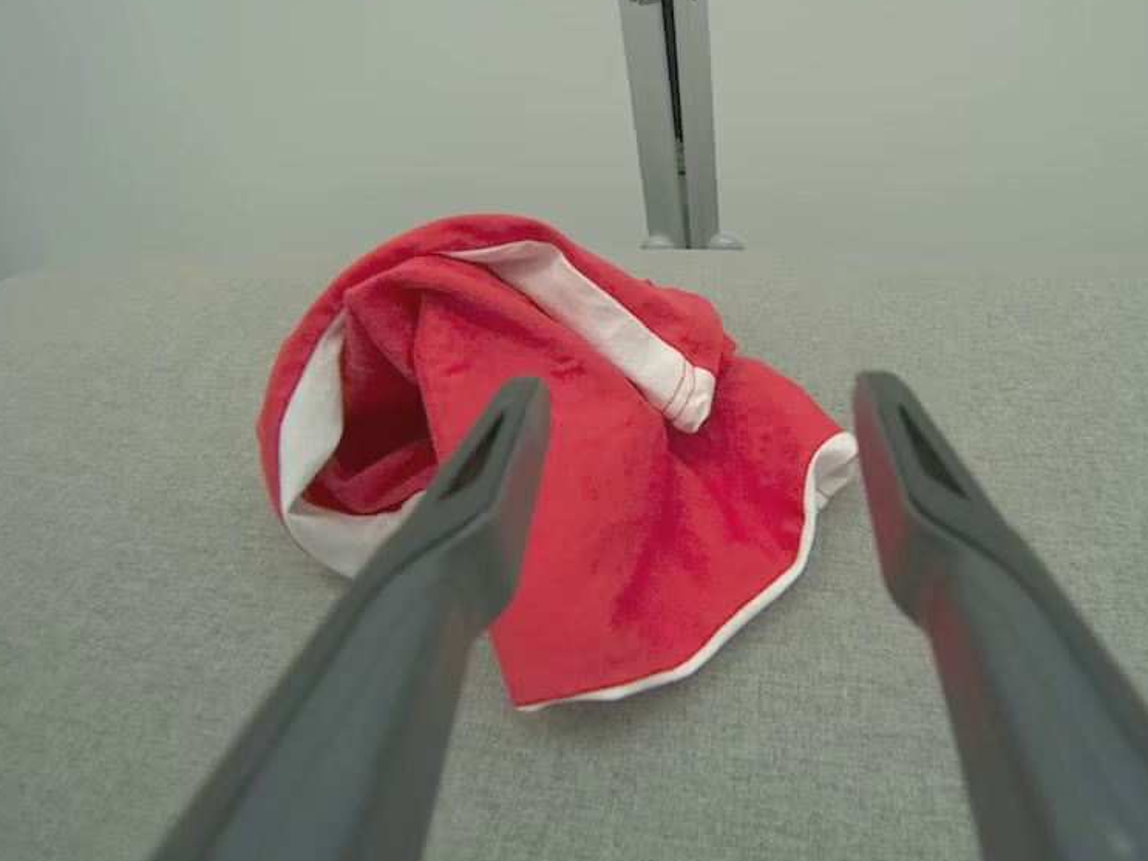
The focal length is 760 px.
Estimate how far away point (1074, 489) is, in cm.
26.7
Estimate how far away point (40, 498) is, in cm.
31.1
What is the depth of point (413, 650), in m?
0.069
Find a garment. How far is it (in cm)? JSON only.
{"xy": [697, 469], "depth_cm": 26.7}
